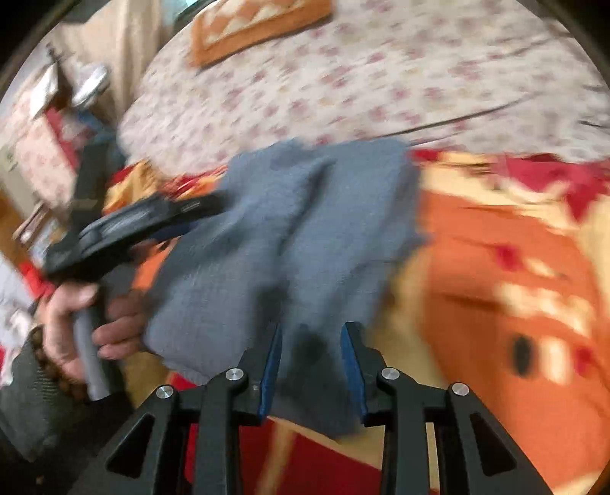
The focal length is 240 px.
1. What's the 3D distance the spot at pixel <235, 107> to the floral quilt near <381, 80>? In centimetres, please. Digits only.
33.2
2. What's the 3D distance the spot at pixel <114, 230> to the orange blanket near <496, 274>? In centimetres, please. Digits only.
27.9
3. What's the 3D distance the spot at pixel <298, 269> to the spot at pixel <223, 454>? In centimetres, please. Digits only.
13.2
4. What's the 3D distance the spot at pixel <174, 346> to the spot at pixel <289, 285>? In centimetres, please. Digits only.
10.0
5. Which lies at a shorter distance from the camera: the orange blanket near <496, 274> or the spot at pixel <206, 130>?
orange blanket near <496, 274>
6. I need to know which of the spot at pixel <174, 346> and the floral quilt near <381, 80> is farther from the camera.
floral quilt near <381, 80>
